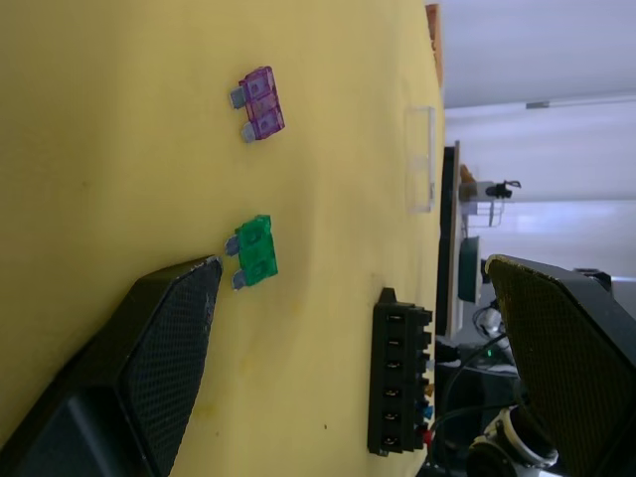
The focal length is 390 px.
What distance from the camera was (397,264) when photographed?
32.2cm

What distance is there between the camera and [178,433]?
2.81 inches

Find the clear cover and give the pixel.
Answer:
[419,159]

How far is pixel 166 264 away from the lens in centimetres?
8.5

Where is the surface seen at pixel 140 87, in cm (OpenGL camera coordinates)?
(-3.6, 3.0, -7.8)

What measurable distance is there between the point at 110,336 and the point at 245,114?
7.2cm

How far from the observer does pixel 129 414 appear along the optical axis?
57mm

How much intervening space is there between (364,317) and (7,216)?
19.9 cm

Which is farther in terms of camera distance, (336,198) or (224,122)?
(336,198)

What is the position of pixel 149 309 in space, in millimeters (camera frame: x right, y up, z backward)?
(-28, -12, -65)

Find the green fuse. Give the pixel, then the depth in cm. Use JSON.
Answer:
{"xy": [255, 250], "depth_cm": 11.4}

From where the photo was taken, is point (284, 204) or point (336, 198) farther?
point (336, 198)

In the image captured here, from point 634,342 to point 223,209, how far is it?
0.293ft

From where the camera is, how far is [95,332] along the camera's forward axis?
0.069 meters

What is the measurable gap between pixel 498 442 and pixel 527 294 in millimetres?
367

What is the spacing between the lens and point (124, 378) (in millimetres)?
55

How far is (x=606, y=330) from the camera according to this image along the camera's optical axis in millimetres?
60

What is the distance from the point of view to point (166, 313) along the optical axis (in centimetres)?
6.7

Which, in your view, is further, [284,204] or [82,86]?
[284,204]
